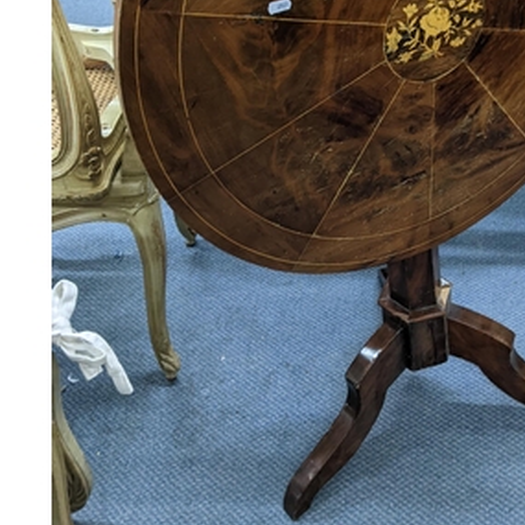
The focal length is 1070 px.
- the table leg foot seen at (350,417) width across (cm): 5.8
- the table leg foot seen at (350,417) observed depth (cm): 186.3
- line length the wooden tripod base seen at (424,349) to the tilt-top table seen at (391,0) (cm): 70.5
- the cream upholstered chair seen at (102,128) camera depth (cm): 196.5
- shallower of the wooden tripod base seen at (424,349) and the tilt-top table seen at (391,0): tilt-top table
